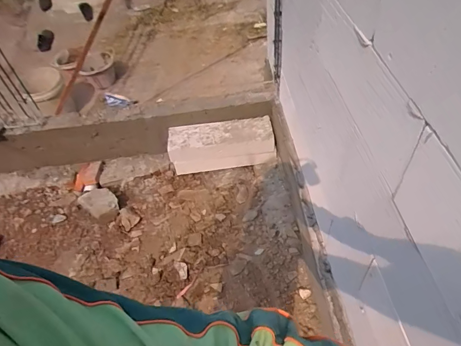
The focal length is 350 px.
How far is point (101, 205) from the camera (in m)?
1.690
